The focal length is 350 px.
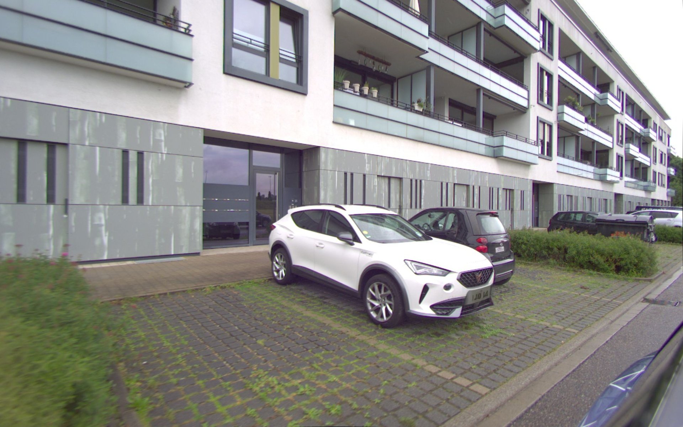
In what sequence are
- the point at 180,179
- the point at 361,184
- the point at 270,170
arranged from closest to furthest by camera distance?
1. the point at 180,179
2. the point at 270,170
3. the point at 361,184

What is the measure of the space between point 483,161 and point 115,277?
697 inches

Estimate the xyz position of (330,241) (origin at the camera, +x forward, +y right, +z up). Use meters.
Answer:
(5.56, -0.10, -0.49)

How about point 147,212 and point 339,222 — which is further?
point 147,212

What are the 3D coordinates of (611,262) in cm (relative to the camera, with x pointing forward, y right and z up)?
(877, 683, -126)

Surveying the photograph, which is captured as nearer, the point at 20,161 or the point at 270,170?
the point at 20,161

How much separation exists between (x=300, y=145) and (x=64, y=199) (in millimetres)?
6661

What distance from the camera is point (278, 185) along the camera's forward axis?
12.1 meters

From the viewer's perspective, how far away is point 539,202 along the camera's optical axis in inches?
1052

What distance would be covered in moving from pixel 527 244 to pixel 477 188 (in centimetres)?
866

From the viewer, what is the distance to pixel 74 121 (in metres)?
7.59

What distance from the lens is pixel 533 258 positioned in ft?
33.3

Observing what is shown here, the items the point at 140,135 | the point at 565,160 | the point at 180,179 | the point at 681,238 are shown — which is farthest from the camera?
the point at 565,160

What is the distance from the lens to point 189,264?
26.0 feet

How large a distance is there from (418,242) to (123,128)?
7.23 meters

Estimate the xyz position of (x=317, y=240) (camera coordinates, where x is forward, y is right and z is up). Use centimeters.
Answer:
(587, -33, -49)

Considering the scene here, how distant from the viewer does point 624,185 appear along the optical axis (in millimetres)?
39385

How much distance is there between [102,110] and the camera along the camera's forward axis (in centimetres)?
793

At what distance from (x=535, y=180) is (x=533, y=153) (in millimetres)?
4061

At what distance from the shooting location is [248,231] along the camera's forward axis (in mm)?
11433

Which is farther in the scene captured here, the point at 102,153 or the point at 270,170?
the point at 270,170

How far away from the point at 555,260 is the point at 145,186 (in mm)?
10754

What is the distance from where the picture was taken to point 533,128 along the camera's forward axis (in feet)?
76.0
